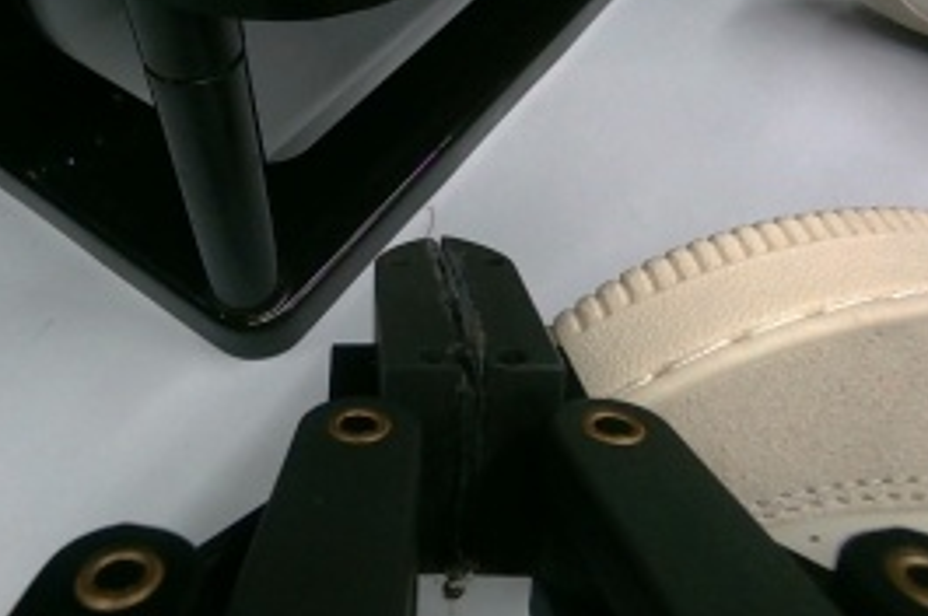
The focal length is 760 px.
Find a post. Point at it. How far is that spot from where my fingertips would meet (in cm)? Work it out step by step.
Where the fingertips would meet: pixel (440, 295), depth ≈ 11.2 cm
Post: pixel (208, 162), depth ≈ 12.9 cm
Forward = object depth - fingertip depth = 12.9 - 11.2 = 1.7 cm
Right of the fingertips ≈ -3.8 cm
Down from the fingertips ≈ -2.2 cm
Total distance = sqrt(forward^2 + right^2 + down^2) = sqrt(1.7^2 + (-3.8)^2 + (-2.2)^2) = 4.7 cm
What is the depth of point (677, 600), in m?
0.052
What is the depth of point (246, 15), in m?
0.102
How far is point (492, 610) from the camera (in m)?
0.137
